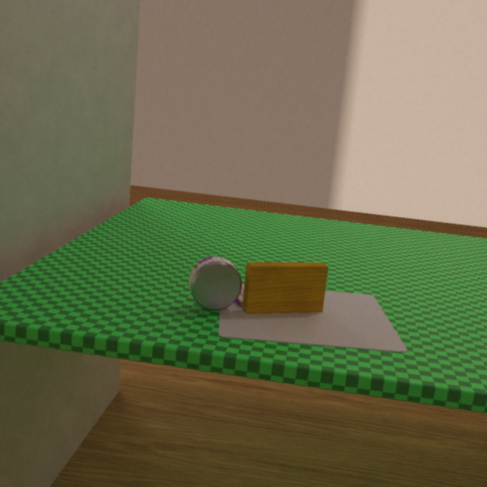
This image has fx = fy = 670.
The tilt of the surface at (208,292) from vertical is 0°.
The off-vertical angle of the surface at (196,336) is 90°.
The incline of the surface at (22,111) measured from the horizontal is 90°.
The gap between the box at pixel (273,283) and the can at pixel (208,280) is 0.2 in.
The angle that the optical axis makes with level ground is 14°.
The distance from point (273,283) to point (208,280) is 4.3 in.
